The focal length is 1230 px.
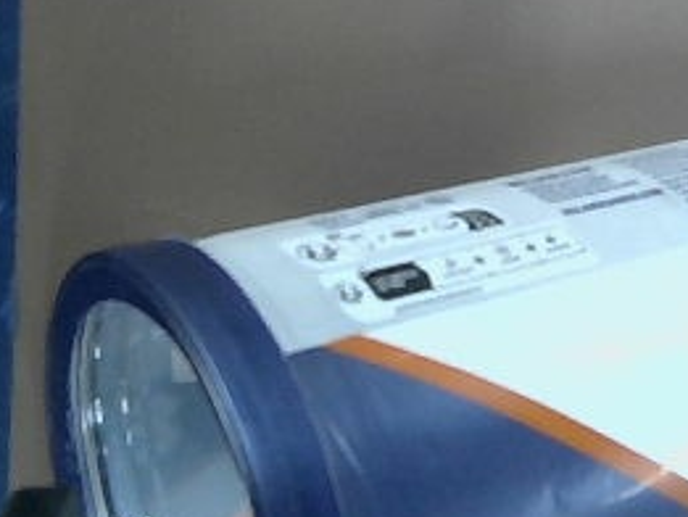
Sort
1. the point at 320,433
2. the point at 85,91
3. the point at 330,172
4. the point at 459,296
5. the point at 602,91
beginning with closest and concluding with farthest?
the point at 320,433
the point at 459,296
the point at 85,91
the point at 330,172
the point at 602,91

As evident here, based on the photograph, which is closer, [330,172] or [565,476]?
[565,476]

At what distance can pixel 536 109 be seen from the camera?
25.1cm

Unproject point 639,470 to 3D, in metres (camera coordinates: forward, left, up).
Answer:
(0.179, -0.043, -0.031)

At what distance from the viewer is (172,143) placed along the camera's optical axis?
0.207 m

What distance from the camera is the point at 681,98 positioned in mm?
275

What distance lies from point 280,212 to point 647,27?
3.75 inches

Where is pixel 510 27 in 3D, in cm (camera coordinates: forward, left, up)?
(24.1, -3.3, 4.5)

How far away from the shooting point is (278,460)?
0.149 metres

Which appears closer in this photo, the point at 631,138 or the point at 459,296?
the point at 459,296

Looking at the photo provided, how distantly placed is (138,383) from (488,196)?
2.45 inches

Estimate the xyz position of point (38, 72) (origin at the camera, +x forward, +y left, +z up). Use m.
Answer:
(0.190, 0.047, 0.029)

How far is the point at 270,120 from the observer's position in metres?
0.216

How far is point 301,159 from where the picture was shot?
8.75 inches

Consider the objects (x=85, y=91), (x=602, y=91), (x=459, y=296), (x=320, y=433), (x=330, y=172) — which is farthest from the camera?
(x=602, y=91)

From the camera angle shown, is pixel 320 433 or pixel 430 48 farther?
pixel 430 48

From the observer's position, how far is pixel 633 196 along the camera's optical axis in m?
0.203

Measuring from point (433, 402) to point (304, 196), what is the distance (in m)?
0.073

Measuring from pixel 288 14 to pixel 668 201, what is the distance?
0.236ft

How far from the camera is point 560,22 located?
0.248 metres

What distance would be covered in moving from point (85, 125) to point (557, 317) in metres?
0.080

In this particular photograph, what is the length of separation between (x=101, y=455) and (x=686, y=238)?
9.9 centimetres

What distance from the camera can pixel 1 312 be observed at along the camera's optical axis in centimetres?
19.8
